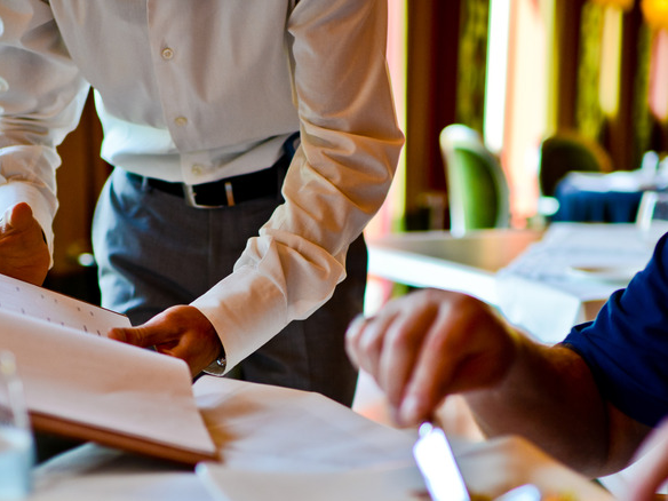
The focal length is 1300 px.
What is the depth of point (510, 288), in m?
4.600
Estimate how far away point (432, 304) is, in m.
2.527
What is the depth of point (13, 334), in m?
2.588
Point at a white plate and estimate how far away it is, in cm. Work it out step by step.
Location: (606, 272)
Edges: (570, 271), (636, 273)
Size in the image = √((636 - 570)² + (273 - 271)²) = 66 px
Real size ≈ 23.0 cm
Distance = focal length × real size / size in the image = 1300 × 23.0 / 66 = 453.0 cm
